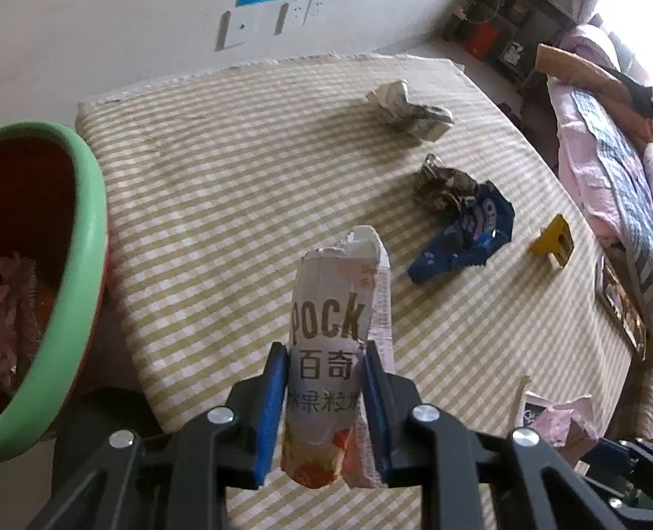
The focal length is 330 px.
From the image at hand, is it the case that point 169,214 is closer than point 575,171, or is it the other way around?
point 169,214

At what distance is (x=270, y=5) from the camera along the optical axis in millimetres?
534

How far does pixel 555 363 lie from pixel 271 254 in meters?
0.266

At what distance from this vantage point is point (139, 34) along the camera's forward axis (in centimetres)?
35.3

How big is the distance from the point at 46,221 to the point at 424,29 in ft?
6.352

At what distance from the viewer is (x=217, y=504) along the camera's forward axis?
51 mm

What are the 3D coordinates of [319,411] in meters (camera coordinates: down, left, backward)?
(0.049, 0.002, -0.105)

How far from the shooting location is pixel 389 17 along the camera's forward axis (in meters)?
1.020

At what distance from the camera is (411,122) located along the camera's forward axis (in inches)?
11.22

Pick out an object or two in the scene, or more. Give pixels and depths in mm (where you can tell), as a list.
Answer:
- pink wrapper [7,313]
- green-rimmed bin [82,232]: 135 mm
- tabletop [218,198]: 214 mm
- Pocky wrapper [334,356]: 111 mm

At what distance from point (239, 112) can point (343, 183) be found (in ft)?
0.358

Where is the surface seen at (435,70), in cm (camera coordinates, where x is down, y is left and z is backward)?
(-29.2, -16.4, -42.1)

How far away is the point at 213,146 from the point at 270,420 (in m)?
0.210

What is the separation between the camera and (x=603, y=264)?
1.112 feet

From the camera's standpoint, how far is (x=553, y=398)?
22.8 centimetres

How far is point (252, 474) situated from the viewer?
0.203 ft

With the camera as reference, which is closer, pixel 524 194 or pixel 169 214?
pixel 169 214

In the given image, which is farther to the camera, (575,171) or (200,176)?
(575,171)
